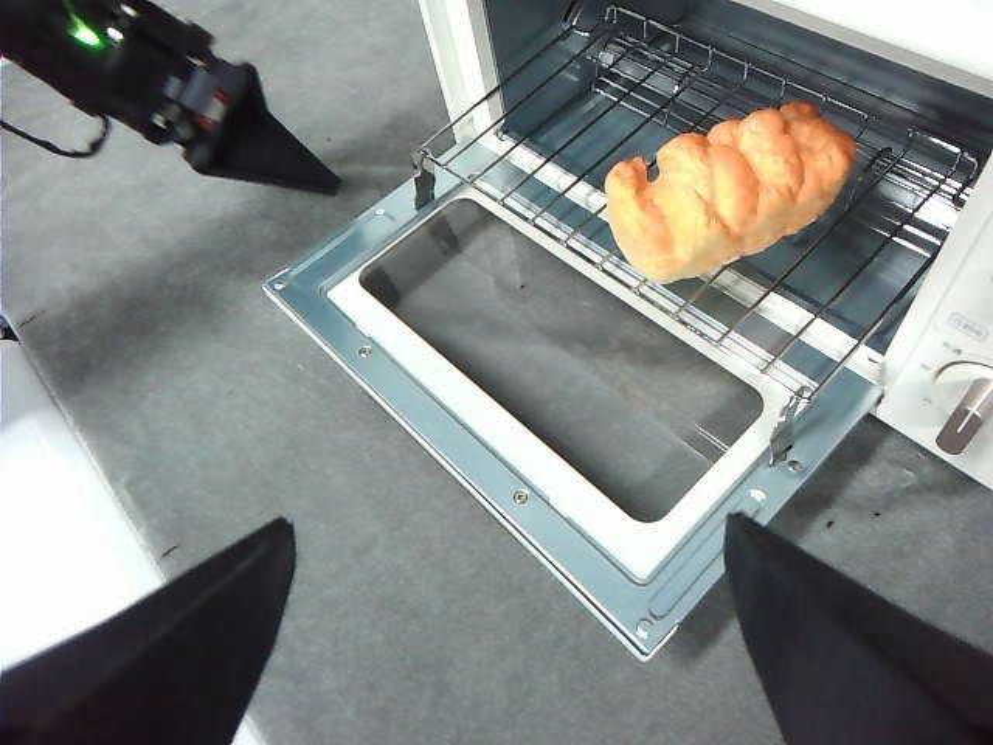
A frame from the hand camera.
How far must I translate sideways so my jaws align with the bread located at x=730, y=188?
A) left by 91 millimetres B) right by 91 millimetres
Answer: B
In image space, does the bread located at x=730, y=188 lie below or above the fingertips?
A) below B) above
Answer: B
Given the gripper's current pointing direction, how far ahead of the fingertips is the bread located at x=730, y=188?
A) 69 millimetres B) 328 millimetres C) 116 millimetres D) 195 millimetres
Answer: D
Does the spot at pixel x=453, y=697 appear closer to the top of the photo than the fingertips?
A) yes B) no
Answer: B
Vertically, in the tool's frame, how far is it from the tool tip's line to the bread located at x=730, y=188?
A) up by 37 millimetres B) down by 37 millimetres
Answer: A
